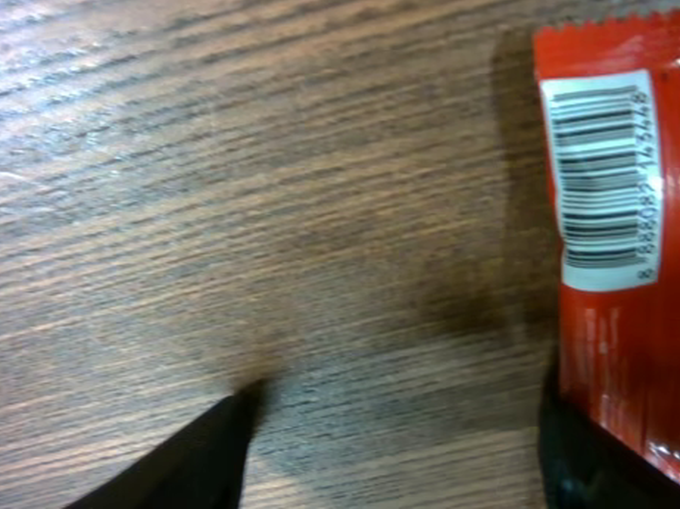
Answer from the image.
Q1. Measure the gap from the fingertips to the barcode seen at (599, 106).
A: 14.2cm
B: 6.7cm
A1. B

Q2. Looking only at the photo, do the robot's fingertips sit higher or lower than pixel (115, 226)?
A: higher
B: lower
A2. B

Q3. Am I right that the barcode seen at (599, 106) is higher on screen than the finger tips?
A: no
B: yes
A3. B

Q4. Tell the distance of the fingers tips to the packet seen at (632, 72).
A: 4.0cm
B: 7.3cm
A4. B

